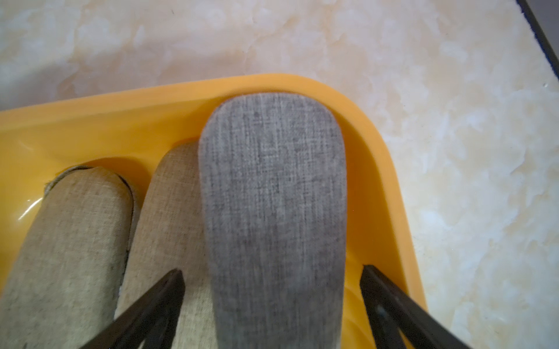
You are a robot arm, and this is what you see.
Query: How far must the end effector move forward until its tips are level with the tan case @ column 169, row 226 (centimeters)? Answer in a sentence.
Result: Along where the gripper points, the separation between its tips and the tan case @ column 169, row 226 is 2 cm.
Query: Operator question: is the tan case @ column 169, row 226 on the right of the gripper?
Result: Nope
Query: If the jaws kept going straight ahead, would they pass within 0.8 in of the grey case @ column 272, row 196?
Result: Nope
